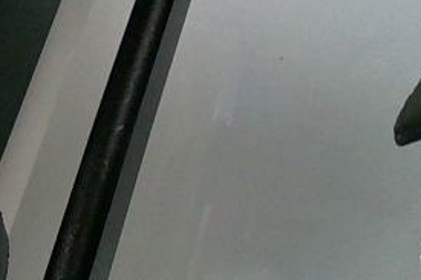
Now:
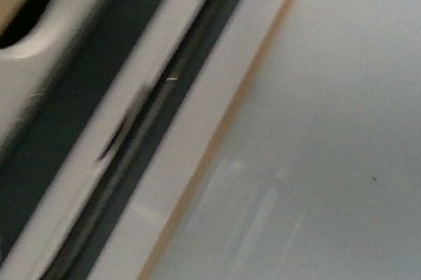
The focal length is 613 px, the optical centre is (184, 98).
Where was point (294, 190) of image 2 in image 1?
[80, 126]
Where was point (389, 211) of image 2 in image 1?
[186, 129]
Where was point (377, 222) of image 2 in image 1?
[174, 144]
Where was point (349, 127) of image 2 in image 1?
hidden
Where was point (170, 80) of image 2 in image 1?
moved
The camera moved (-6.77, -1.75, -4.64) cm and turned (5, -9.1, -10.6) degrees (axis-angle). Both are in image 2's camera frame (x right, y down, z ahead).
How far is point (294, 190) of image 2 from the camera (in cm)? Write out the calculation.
In image 1: (80, 126)
Lens distortion: small
Without the rotation = (80, 126) rotated by (-5, 9.1, 10.6) degrees = (169, 168)
Parallax in x = 169 - 294 = -125 px
Pixels from centre = 169 - 184 = -15 px
Depth = (focal length × move right - pixels from centre × move ahead) / parallax = (613 × (-6.77) - (-15) × (-4.64)) / (-125) = (-4150.01 - 69.6) / (-125) = -4219.61 / (-125) = 33.8 cm
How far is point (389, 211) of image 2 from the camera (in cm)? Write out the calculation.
In image 1: (186, 129)
Lens distortion: small
Without the rotation = (186, 129) rotated by (-5, 9.1, 10.6) degrees = (273, 192)
Parallax in x = 273 - 389 = -116 px
Pixels from centre = 273 - 184 = 89 px
Depth = (focal length × move right - pixels from centre × move ahead) / parallax = (613 × (-6.77) - 89 × (-4.64)) / (-116) = (-4150.01 - (-412.96)) / (-116) = -3737.05 / (-116) = 32.2 cm
